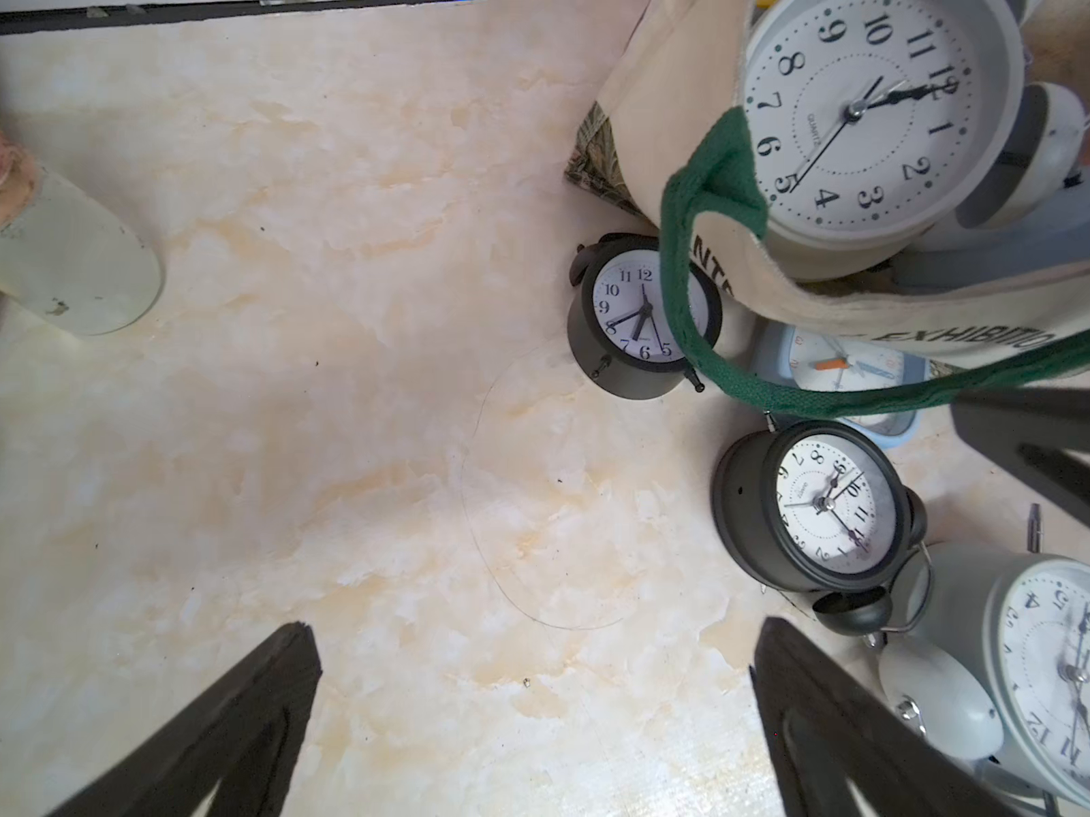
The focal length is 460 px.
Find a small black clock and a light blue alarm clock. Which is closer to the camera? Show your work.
Small black clock: pixel (819, 520), depth ≈ 23.8 cm
Light blue alarm clock: pixel (811, 361), depth ≈ 28.0 cm
Comparison: 23.8 < 28.0
Closer: small black clock
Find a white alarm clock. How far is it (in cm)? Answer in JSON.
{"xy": [883, 86], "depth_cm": 18.6}
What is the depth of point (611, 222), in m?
0.329
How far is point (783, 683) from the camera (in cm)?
8.0
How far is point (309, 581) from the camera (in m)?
0.236
